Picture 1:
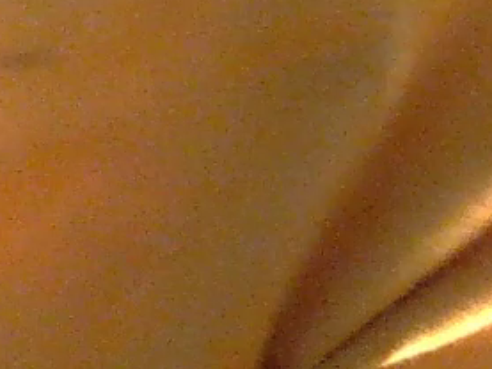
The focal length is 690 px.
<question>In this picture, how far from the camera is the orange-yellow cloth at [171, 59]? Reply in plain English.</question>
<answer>Around 9.5 cm.</answer>
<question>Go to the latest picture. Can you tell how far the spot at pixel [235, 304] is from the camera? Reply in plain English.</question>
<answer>Its depth is about 10.4 cm.</answer>
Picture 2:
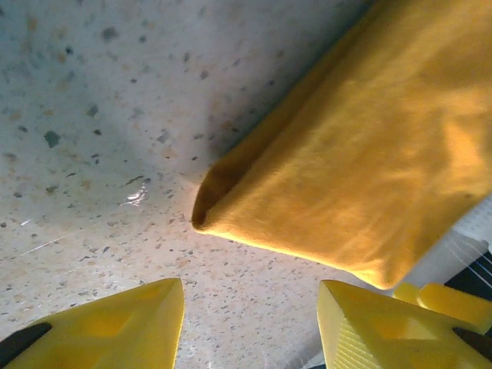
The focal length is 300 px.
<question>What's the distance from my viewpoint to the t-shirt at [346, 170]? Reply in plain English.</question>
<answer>Roughly 11.1 cm.</answer>
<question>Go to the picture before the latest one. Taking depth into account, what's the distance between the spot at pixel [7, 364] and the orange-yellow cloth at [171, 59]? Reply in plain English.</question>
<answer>It's about 5.2 cm.</answer>
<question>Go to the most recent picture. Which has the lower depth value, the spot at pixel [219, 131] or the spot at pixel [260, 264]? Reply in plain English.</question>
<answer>I'd say the spot at pixel [219, 131].</answer>
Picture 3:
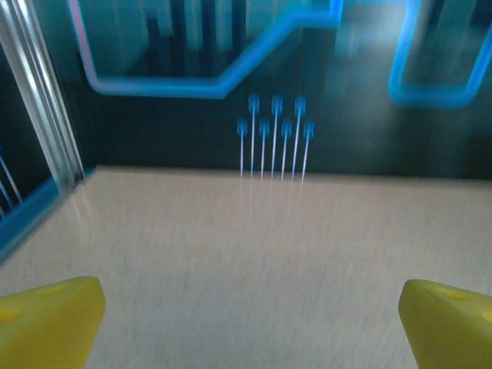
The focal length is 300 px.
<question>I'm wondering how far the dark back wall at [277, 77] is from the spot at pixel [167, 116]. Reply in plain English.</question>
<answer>That's roughly 19.1 cm.</answer>
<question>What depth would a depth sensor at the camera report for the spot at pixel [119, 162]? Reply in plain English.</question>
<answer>I'd say 55.2 cm.</answer>
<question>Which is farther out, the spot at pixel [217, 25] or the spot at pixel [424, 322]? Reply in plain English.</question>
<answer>The farther one is the spot at pixel [217, 25].</answer>
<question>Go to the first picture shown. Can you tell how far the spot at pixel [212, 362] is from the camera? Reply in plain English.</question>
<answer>Maybe 10.7 cm.</answer>
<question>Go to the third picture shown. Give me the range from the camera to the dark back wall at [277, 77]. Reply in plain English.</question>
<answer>45.6 cm, roughly.</answer>
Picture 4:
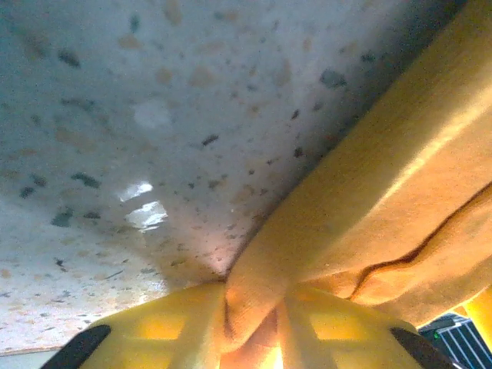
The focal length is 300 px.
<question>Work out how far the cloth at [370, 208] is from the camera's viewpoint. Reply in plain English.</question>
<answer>Depth: 5.4 cm.</answer>
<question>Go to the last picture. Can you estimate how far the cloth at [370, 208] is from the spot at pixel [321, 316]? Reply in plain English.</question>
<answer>It comes to 3.2 cm.</answer>
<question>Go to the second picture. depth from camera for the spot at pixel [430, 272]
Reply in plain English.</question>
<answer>About 43.3 cm.</answer>
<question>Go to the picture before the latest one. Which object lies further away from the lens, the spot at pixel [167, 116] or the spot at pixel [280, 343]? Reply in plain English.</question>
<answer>The spot at pixel [167, 116] is farther.</answer>
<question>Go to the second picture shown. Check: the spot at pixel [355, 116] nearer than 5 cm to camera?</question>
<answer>no</answer>
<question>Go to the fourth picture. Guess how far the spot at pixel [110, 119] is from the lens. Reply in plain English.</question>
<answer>Estimated at 3.8 cm.</answer>
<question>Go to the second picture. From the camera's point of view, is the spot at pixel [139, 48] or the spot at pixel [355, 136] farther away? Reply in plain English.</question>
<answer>The spot at pixel [355, 136], I'd say.</answer>
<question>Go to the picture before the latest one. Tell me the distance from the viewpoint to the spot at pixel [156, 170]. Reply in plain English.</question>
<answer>54.5 cm or so.</answer>
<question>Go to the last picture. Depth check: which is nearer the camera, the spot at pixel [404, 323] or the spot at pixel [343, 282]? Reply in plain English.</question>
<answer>The spot at pixel [404, 323], by the look of it.</answer>
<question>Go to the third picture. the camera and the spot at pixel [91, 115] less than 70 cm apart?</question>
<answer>yes</answer>
